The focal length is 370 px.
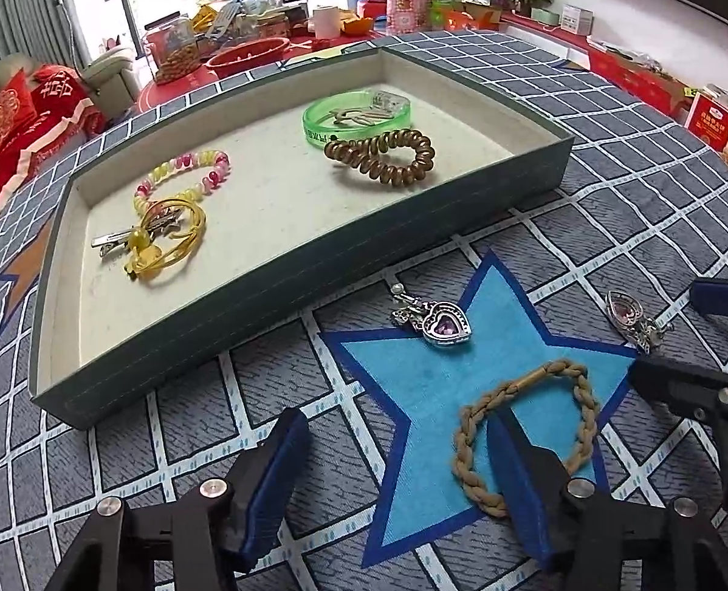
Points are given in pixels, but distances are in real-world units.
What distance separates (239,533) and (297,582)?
5.2 centimetres

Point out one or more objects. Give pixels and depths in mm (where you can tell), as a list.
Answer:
- blue star (428, 389): 131 mm
- tray (295, 266): 137 mm
- cloth (665, 194): 189 mm
- braided bracelet (524, 431)

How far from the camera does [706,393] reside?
7.9cm

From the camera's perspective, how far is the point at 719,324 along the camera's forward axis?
12.7cm

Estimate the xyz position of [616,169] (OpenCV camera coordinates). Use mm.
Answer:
(172, -92, 207)

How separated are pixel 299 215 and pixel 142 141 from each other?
17.2 cm

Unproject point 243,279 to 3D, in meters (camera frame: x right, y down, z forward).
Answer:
(-0.042, -0.006, 0.127)

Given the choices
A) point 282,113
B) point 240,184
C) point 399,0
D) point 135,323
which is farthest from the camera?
point 399,0

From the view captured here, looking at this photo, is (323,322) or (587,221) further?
(587,221)

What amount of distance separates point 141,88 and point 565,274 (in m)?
2.703

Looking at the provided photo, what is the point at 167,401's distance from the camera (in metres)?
0.138

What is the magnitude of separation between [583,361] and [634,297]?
0.050 metres

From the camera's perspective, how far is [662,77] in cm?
101.6

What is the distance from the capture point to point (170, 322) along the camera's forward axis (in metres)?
0.121

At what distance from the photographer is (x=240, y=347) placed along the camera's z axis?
0.492ft

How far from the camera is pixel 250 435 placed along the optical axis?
4.97 inches

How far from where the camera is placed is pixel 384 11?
82.41 inches

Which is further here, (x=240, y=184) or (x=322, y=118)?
(x=322, y=118)
